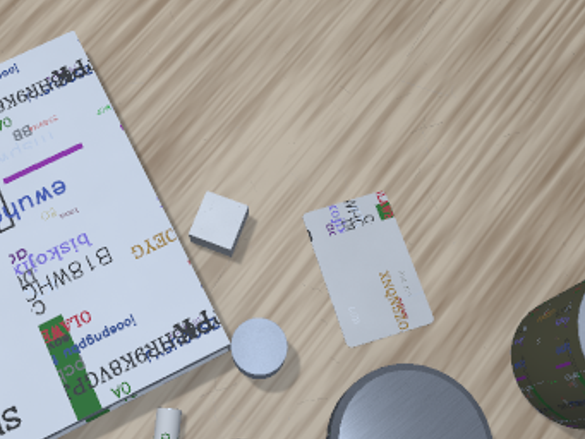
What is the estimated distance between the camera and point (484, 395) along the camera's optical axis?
47.9 centimetres

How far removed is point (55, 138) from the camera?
0.483 m

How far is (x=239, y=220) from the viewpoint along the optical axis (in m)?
0.482

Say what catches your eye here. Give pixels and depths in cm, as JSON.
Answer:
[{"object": "card", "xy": [367, 270], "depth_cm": 49.5}, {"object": "block", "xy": [218, 223], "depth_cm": 48.1}, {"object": "cylinder", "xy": [259, 348], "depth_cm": 45.4}]

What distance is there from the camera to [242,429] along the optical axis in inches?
18.34

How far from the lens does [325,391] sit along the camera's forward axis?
0.474 metres

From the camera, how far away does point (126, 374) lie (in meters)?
0.445

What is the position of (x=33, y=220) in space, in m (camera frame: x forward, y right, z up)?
(0.467, -0.154, -0.001)

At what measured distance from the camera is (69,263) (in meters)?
0.461

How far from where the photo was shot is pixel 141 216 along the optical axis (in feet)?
1.546
